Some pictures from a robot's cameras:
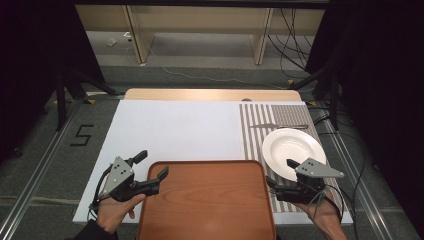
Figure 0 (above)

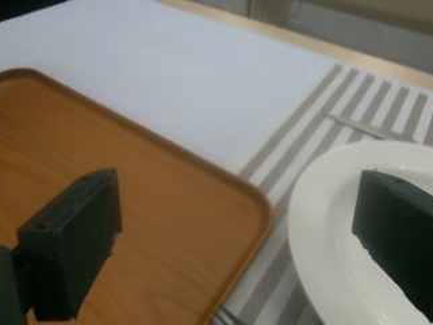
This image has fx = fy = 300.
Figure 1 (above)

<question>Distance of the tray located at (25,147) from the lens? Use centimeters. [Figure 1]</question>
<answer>28.8</answer>
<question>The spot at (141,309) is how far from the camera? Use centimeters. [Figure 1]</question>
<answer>19.4</answer>
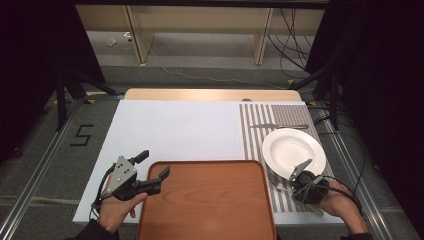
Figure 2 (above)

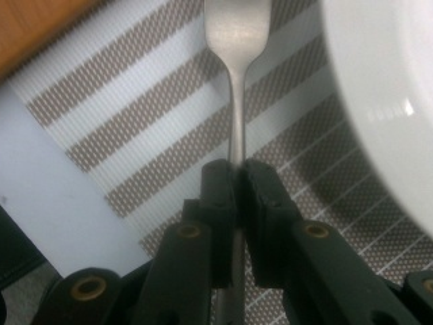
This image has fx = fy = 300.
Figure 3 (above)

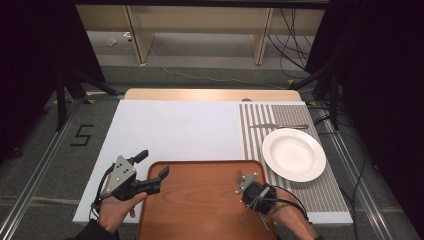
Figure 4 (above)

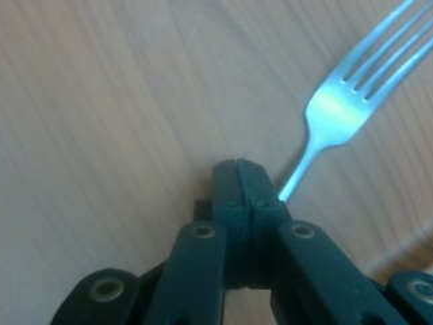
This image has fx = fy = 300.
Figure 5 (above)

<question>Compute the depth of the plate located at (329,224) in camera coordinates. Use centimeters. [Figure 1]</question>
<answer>22.3</answer>
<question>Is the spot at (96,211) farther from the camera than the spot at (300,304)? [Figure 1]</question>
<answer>Nope.</answer>
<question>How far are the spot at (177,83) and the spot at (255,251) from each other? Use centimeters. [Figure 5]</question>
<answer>6.9</answer>
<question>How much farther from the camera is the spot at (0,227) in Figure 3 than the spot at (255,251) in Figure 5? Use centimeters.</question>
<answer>4.4</answer>
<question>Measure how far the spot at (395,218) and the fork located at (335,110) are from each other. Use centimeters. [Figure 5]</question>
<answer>5.3</answer>
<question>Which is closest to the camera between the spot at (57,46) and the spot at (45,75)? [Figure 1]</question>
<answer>spot at (45,75)</answer>
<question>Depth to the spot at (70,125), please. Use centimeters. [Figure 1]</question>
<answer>31.7</answer>
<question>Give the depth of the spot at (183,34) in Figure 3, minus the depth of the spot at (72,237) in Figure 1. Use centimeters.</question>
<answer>4.7</answer>
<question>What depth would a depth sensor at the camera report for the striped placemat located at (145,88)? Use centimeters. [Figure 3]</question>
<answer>11.6</answer>
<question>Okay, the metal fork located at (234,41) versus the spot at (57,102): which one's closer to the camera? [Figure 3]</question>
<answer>metal fork located at (234,41)</answer>
